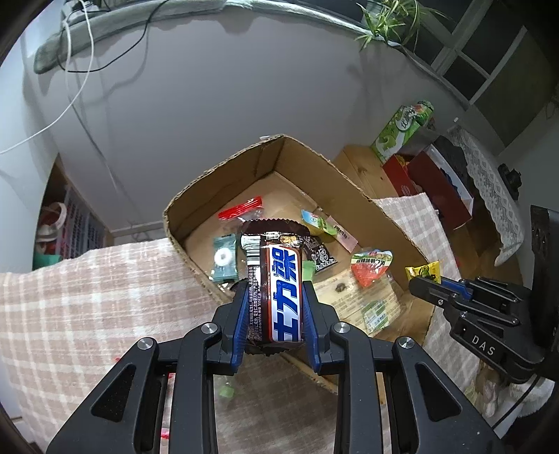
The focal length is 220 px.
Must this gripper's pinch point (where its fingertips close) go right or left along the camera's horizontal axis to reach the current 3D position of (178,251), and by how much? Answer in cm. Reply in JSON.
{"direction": "left", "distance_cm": 6.9}

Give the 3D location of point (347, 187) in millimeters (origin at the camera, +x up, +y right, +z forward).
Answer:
(48, 77, 220)

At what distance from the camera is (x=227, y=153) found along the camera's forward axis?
616 millimetres

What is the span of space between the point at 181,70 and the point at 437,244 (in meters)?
0.611

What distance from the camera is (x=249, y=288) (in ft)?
0.345

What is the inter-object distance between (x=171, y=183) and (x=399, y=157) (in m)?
0.823

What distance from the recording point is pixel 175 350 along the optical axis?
67 millimetres

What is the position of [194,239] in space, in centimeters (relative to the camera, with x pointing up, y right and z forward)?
(-0.8, -8.1, 20.4)

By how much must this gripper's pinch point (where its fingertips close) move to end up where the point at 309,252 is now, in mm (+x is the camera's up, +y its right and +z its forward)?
(14, 35, 89)

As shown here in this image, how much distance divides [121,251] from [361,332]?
0.228m

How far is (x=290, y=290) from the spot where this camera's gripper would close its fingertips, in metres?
0.029

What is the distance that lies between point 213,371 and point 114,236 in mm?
1002

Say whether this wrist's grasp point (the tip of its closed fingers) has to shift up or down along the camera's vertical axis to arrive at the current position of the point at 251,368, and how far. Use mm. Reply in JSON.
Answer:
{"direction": "down", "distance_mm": 93}

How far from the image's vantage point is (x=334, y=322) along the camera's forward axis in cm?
8.1

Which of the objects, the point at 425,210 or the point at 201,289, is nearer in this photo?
the point at 201,289

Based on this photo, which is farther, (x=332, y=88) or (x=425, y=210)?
(x=332, y=88)

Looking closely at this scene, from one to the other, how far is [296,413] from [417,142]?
86.7cm

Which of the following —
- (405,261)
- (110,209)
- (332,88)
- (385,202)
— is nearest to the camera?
(405,261)

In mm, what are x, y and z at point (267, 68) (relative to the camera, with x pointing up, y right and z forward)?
(376, -20, 392)

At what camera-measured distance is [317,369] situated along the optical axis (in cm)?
6.5

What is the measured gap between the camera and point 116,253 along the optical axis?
0.182 m

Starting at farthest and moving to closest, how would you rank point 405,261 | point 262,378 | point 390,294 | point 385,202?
point 385,202, point 405,261, point 390,294, point 262,378

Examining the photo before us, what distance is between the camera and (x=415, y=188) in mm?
624

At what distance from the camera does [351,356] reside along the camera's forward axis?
6.1 centimetres

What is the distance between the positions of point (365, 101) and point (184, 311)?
2.362ft

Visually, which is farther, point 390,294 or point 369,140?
point 369,140

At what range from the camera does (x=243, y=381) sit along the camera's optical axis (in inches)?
6.44
